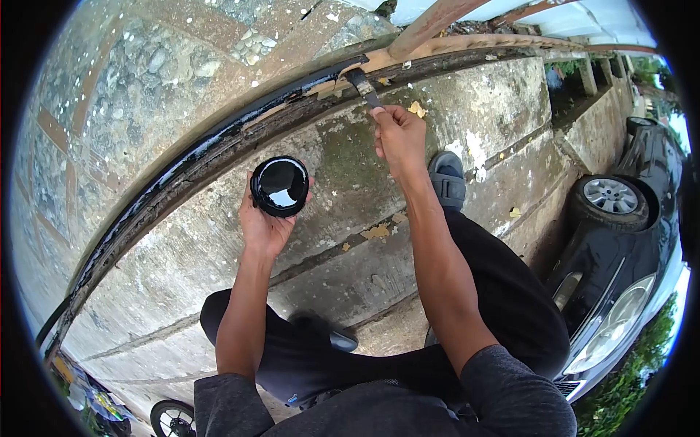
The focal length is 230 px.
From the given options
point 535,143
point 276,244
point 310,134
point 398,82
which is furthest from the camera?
point 535,143

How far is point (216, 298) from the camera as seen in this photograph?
364mm

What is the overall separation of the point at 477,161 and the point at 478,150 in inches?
1.40

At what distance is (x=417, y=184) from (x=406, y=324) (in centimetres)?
69.1

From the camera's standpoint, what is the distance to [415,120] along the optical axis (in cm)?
29.1

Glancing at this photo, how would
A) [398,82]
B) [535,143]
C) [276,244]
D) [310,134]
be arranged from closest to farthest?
[276,244], [310,134], [398,82], [535,143]

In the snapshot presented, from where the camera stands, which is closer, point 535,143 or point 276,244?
point 276,244

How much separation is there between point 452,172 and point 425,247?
0.299 metres

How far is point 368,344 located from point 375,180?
639mm

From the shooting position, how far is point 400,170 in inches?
11.54

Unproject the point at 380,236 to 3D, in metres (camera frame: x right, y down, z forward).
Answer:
(0.069, 0.065, 0.570)

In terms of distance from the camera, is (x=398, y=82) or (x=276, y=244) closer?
(x=276, y=244)

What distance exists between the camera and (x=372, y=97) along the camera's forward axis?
32.1 centimetres

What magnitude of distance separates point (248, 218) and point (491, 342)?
0.368 m

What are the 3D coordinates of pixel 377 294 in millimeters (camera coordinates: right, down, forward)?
(72, 256, 654)

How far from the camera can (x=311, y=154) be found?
0.446 m

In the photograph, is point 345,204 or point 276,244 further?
point 345,204

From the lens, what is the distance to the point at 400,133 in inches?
10.89

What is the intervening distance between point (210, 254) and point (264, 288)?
0.255 metres

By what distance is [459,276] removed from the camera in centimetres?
26.6

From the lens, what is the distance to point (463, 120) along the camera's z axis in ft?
1.649

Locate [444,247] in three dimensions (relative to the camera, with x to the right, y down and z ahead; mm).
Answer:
(123, 50, 283)

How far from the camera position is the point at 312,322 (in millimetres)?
588
